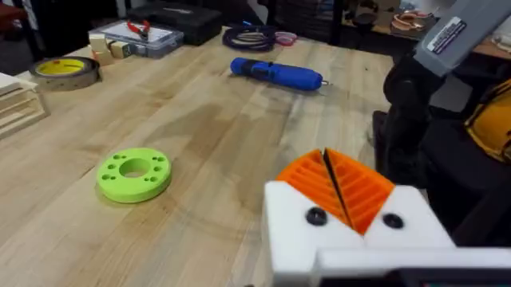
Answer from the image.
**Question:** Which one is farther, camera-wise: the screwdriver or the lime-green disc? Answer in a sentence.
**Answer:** The screwdriver is the farther one.

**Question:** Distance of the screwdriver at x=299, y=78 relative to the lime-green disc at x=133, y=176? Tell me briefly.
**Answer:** Straight line: 38.2 cm.

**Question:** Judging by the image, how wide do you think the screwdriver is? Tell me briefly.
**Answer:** Best guess: 4.1 cm.

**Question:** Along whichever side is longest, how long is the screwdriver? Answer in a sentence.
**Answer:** I'd put the screwdriver at 20.7 cm.

